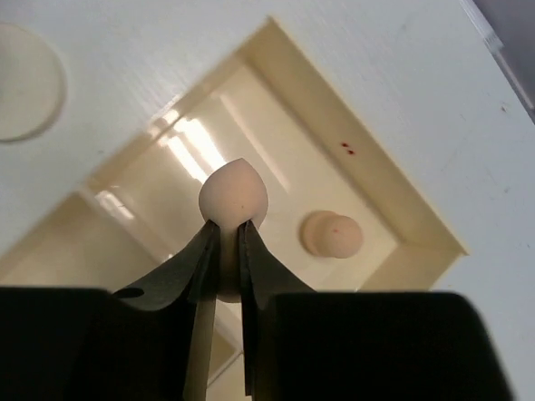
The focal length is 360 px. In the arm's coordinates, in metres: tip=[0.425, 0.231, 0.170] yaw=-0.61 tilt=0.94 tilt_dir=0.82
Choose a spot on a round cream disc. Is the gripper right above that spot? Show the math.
Round cream disc: at (14, 94)
Going straight down, the gripper lands at: (230, 227)
Gap right in the picture ≈ -0.146 m
Gap up in the picture ≈ 0.091 m
Picture right, in the arm's axes = (cos(yaw), sin(yaw)) = (cos(-0.61), sin(-0.61)) = (0.820, -0.573)
Picture up, in the arm's axes = (-sin(yaw), cos(yaw)) = (0.573, 0.820)
Move = gap right × picture right + gap up × picture up = -0.146 × (0.820, -0.573) + 0.091 × (0.573, 0.820) = (-0.068, 0.158) m
Goal = tip + move = (0.425, 0.231) + (-0.068, 0.158) = (0.357, 0.389) m
Distance to move = √((-0.068)² + 0.158²) = 0.172 m
Lined up (within 0.02 m)? 0.172 ≥ 0.02, so no
